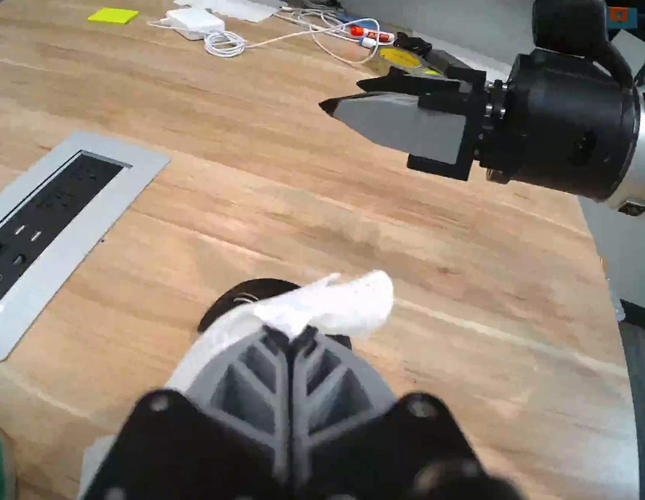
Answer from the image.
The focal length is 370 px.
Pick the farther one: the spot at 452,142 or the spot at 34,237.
the spot at 34,237

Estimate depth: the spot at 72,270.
Approximately 26.2cm.

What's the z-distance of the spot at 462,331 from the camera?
It's 31.6cm away.

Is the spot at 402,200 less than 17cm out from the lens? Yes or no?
no

